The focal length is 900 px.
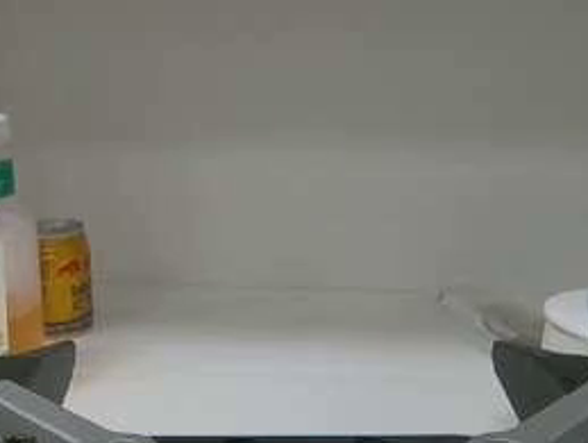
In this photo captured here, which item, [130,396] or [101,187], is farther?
[101,187]

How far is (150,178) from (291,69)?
173 mm

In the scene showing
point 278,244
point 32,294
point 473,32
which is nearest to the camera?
point 32,294

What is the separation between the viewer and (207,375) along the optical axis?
2.258 feet

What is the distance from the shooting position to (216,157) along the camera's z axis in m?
0.851

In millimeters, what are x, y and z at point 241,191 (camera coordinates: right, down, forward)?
(-51, -29, 857)

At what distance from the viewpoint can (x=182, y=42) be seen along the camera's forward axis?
2.705ft

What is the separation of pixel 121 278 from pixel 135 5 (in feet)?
0.884

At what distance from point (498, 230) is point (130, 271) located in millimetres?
357

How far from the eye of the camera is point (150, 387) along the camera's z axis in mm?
671

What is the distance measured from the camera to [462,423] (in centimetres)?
61.7

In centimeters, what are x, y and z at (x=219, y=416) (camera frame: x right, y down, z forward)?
(-5.3, 13.4, 62.8)

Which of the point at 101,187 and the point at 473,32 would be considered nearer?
the point at 473,32

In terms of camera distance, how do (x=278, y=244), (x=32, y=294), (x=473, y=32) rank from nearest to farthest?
(x=32, y=294) < (x=473, y=32) < (x=278, y=244)

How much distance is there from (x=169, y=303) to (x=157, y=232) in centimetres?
7.7

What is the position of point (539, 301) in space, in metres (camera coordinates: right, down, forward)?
(0.222, 0.071, 0.836)

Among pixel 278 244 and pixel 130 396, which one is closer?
pixel 130 396

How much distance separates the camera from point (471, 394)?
661 millimetres

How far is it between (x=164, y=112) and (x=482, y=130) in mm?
296

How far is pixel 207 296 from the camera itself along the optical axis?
0.857m

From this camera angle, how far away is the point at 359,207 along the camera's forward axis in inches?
33.49

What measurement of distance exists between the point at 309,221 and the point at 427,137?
0.447ft

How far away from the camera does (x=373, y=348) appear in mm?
741
